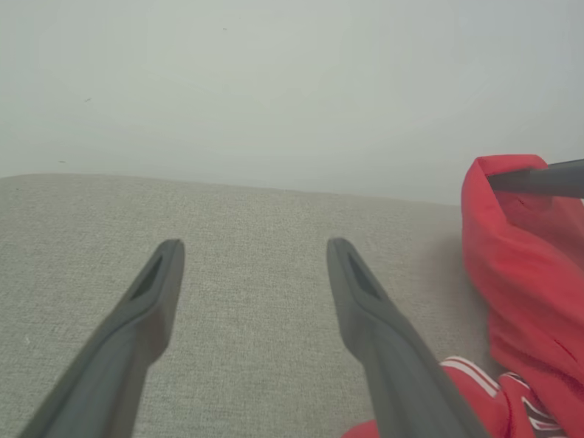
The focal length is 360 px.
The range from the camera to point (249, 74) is 529mm.
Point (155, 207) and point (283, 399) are 245mm apart.
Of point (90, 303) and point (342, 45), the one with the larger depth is point (342, 45).
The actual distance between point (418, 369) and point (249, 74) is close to 528mm.
